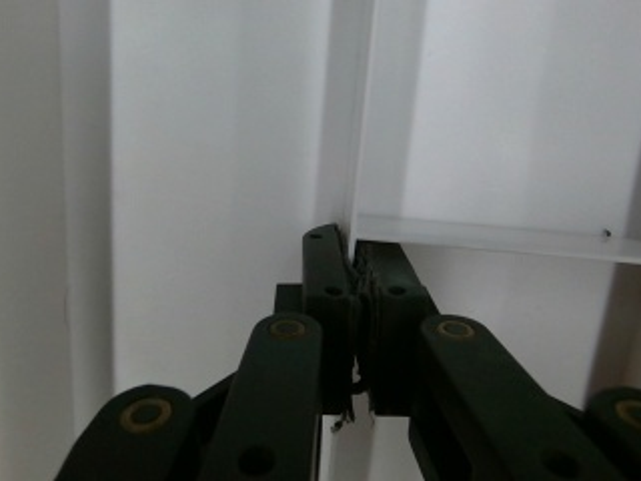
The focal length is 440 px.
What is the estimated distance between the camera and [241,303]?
16.6 centimetres

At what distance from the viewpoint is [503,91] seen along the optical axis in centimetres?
15.2

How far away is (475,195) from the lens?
0.158 metres

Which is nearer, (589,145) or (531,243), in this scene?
(531,243)

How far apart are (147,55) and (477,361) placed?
0.145 metres

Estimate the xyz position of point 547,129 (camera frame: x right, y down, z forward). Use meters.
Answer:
(0.080, -0.039, 0.154)

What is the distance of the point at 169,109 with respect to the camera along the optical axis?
0.153m

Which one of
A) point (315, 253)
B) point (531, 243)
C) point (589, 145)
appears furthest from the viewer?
point (589, 145)

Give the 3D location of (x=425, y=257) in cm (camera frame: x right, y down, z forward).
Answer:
(3.9, 0.6, 16.3)

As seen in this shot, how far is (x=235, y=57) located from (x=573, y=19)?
4.55 inches

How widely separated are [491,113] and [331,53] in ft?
0.196

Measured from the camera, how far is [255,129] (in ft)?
0.504

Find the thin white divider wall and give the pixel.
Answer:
[351, 121]

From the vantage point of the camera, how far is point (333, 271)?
0.094 meters

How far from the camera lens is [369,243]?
117 millimetres

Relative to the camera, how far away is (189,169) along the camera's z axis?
0.514ft

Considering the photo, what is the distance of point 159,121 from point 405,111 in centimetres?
8.8

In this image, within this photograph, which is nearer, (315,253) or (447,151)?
(315,253)
